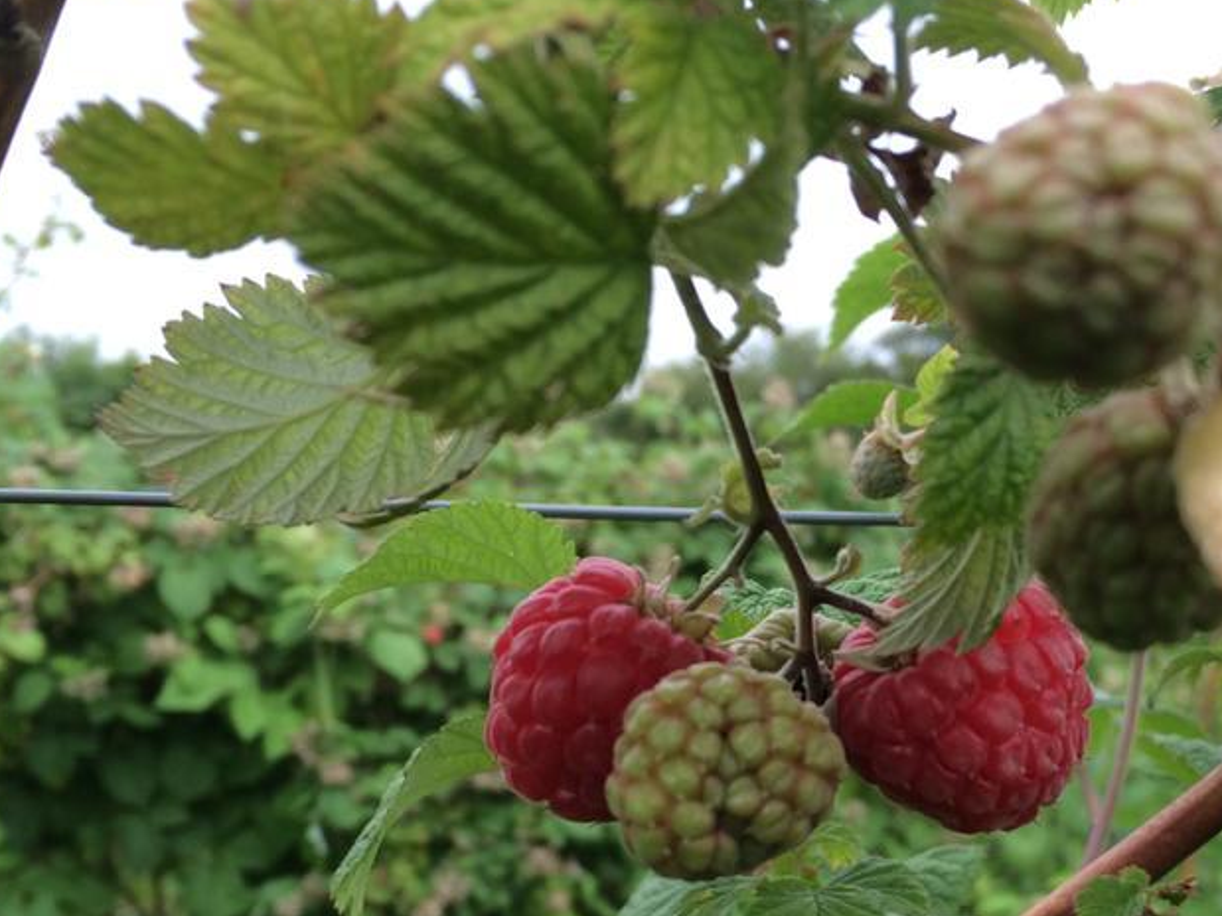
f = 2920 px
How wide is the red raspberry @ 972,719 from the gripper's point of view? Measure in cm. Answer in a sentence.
The red raspberry @ 972,719 has a width of 2.0 cm.
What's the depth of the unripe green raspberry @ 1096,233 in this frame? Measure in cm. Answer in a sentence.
The range from the camera to the unripe green raspberry @ 1096,233 is 16.0 cm.
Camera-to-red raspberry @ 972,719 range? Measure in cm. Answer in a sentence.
The z-distance from the camera to the red raspberry @ 972,719 is 23.5 cm.
